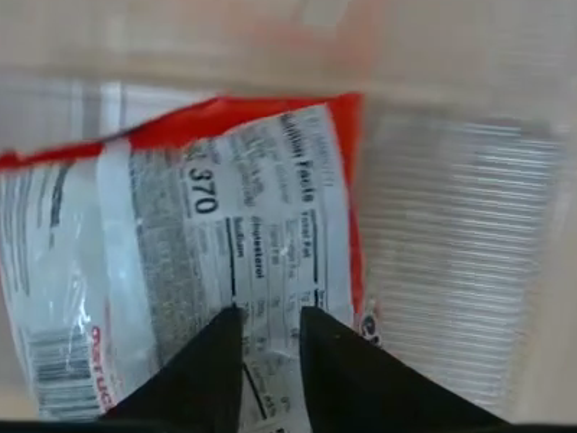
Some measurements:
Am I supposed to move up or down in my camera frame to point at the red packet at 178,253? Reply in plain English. In image space, the end effector points at the red packet at 178,253 after moving up.
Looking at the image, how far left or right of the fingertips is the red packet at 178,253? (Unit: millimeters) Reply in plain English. The left-right offset of the red packet at 178,253 with respect to the end effector is 21 millimetres left.
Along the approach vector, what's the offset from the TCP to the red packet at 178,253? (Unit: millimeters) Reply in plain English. The forward offset of the red packet at 178,253 from the gripper's fingertips along the gripper's axis is 9 millimetres.
